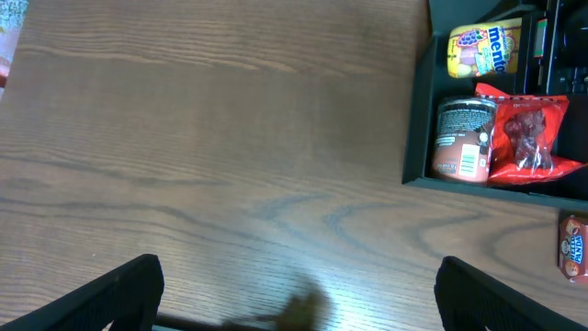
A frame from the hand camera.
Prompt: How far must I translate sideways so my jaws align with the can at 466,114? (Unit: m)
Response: Around 0.201 meters right.

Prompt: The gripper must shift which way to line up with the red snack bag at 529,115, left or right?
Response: Easy: right.

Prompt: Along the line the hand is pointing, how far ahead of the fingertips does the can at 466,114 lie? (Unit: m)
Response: Estimated 0.271 meters.

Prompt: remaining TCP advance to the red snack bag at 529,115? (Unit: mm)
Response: I'd say 284 millimeters.

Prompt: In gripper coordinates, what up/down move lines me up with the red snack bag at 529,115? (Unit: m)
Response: Move the gripper 0.033 meters down.

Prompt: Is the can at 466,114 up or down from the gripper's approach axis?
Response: Shift down.

